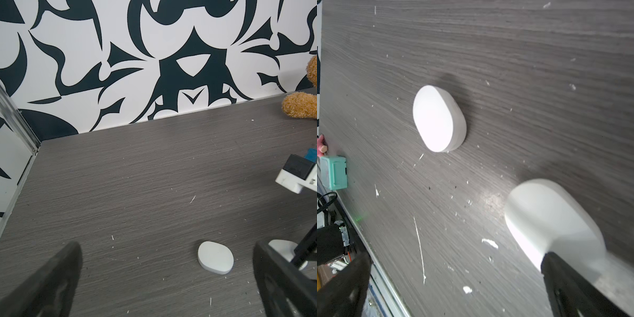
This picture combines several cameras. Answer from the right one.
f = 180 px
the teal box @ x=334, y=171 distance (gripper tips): 13.8 inches
